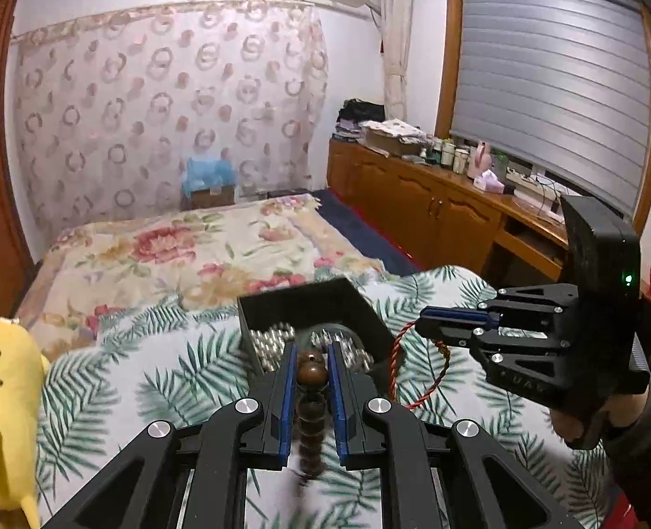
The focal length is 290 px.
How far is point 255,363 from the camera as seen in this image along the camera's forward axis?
24.2 centimetres

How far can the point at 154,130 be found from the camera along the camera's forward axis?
4.892 ft

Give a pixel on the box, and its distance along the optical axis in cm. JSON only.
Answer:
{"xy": [313, 302], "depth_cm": 32.4}

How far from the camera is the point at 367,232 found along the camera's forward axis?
122.7 cm

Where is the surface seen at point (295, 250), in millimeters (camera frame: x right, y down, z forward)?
(-110, -53, 1044)

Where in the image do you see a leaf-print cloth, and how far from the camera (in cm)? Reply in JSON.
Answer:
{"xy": [126, 381], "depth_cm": 22.7}

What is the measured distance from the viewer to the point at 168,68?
131.7 cm

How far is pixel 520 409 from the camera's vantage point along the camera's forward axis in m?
0.25

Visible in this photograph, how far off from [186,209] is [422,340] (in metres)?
1.87

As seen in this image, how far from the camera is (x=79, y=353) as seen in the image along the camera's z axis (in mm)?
236

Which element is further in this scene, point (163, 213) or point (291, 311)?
point (163, 213)

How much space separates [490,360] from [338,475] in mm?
154

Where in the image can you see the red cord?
(392, 367)

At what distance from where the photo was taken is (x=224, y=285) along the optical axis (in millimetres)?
812

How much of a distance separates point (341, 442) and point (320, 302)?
0.26 m

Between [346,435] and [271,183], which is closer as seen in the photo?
[346,435]

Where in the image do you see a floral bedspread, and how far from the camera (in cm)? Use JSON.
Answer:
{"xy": [173, 251], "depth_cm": 95.5}

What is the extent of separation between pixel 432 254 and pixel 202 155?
1.64m

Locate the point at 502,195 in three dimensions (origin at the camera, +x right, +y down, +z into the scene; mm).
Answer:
(946, -378, 1293)

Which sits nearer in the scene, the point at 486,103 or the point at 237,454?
the point at 237,454

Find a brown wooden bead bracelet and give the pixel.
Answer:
(310, 409)

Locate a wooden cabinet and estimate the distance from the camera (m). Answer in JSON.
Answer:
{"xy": [430, 214], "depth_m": 1.523}

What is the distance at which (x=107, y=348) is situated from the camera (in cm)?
25.1
